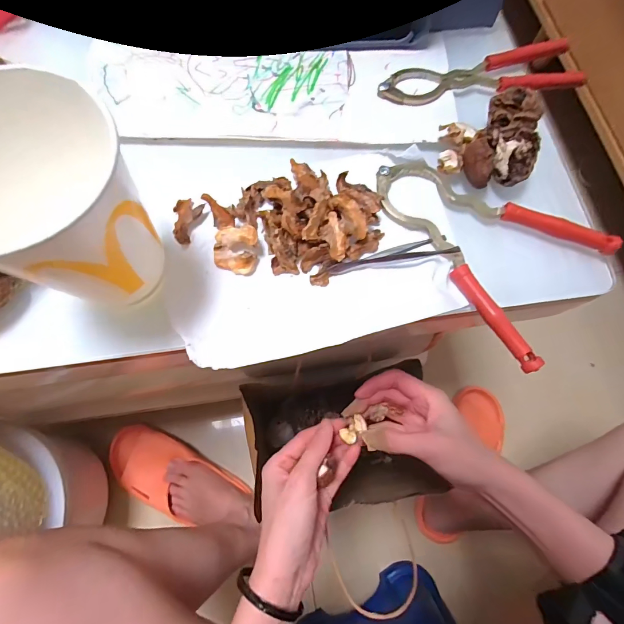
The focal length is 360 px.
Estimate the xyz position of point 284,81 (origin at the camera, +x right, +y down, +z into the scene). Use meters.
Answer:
(-0.021, -0.179, 0.275)

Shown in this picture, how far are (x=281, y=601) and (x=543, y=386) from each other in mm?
643

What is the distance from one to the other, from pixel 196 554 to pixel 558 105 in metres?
1.155

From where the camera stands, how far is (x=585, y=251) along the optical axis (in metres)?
0.239

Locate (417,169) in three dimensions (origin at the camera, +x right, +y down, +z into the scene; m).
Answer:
(0.074, -0.099, 0.248)

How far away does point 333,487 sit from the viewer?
1.056 feet

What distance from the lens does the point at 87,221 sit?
0.131 metres

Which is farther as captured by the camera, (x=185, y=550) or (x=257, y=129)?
(x=185, y=550)

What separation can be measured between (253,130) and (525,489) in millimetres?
341

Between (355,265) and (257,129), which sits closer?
(355,265)

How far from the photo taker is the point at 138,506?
594mm

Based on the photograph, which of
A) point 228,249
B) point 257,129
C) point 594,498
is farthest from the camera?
point 594,498

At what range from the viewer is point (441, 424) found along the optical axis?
29.7 cm

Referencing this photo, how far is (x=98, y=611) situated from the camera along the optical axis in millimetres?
238

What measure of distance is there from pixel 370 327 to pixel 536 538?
0.225 metres

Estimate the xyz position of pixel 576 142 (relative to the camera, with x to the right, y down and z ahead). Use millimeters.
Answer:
(628, -403, 844)

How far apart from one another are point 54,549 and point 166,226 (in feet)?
0.781

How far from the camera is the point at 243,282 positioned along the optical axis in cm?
22.4

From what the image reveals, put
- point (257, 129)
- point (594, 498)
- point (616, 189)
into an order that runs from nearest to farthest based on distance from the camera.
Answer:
point (257, 129), point (594, 498), point (616, 189)

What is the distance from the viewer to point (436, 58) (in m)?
0.283

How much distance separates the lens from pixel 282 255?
222 mm

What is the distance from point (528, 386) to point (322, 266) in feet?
2.148

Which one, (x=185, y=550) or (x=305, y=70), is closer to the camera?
(x=305, y=70)
